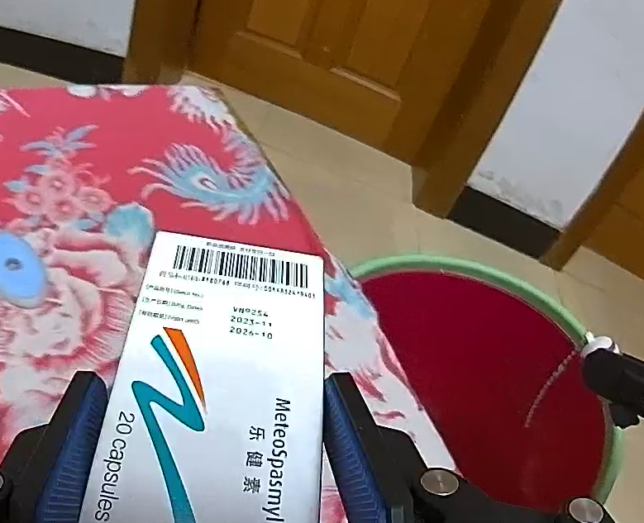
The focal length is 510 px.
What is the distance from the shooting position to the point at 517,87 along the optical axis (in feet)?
3.77

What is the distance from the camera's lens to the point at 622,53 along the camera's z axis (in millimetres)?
1044

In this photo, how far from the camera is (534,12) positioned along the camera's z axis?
1024 millimetres

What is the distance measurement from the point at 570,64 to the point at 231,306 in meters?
1.26

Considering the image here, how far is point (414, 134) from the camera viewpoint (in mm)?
1517

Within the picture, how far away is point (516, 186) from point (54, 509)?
4.711ft

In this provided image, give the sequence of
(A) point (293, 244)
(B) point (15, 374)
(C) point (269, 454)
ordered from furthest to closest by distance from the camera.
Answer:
(A) point (293, 244) → (B) point (15, 374) → (C) point (269, 454)

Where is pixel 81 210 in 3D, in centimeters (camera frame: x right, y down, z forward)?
(-13.5, -2.9, 26.6)

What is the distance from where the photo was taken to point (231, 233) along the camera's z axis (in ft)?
0.97

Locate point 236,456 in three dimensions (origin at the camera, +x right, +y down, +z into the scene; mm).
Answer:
(-17, 42, 103)

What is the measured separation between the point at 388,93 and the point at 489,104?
361mm

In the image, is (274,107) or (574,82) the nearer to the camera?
(574,82)

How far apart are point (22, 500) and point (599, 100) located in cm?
140.2

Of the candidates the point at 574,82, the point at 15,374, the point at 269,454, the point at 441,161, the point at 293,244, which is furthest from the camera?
the point at 441,161

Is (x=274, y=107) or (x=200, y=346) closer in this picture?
(x=200, y=346)

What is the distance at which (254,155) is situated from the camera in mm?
359

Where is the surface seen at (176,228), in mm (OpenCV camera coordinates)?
(-83, -19, 284)

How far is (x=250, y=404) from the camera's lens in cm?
11.2

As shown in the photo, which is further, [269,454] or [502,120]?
[502,120]

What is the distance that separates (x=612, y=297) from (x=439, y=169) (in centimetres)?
78.9

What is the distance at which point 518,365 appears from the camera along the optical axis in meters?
0.41

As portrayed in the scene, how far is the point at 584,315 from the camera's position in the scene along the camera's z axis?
4.589 ft

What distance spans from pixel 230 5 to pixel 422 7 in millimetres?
561
